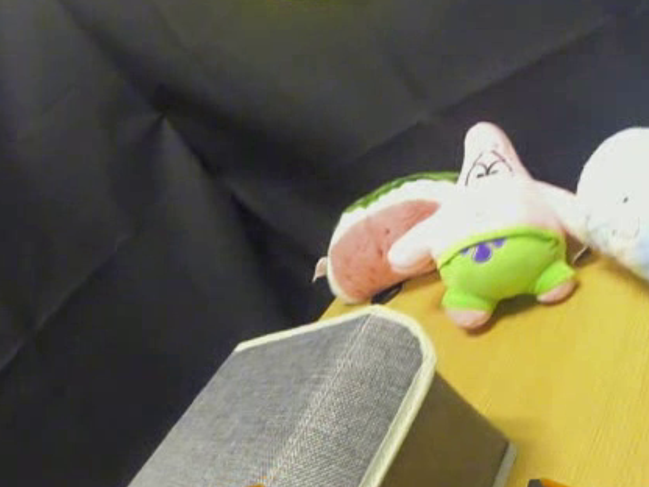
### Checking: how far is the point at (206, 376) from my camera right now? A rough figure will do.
107 centimeters or so.

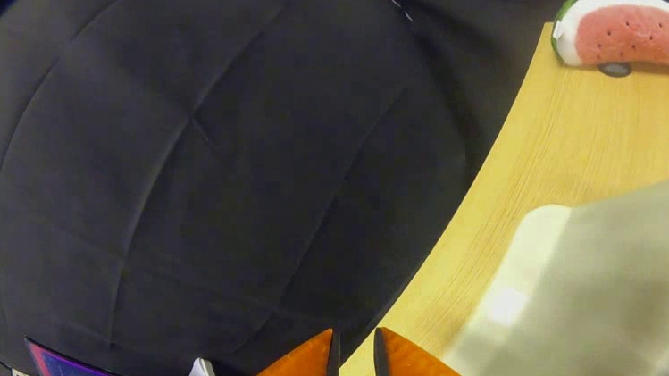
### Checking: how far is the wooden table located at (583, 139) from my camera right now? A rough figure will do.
25 centimeters or so.

